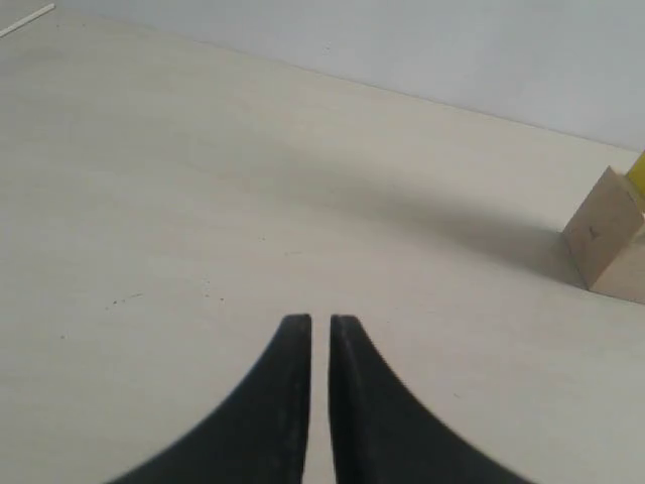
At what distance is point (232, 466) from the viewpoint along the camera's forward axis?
2.38 inches

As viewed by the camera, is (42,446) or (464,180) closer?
(42,446)

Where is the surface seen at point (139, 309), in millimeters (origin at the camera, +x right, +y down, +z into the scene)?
(-111, 55, 307)

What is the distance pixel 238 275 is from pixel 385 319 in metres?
0.11

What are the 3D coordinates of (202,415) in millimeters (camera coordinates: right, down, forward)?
(-63, 104, 264)

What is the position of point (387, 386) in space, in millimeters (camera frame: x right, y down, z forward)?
(11, 28, 84)

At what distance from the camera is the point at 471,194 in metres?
0.50

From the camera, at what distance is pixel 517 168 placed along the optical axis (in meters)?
0.56

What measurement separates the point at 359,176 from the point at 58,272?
270mm

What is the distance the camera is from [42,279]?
0.31 metres

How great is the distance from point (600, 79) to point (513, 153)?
0.501 feet

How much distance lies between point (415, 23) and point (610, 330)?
400 millimetres

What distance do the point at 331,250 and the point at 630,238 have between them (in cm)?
22.8

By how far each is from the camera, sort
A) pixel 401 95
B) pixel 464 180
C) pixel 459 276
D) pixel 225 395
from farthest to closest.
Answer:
pixel 401 95 → pixel 464 180 → pixel 459 276 → pixel 225 395

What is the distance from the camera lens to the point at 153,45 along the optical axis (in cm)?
60.4

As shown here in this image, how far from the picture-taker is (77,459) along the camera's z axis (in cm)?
23.6

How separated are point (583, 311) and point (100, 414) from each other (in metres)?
0.35

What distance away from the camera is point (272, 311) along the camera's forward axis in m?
0.33

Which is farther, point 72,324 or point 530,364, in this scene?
point 530,364

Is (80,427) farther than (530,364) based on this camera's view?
No

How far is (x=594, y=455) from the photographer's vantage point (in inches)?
11.73

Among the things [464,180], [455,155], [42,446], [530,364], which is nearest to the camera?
[42,446]

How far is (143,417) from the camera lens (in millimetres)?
257
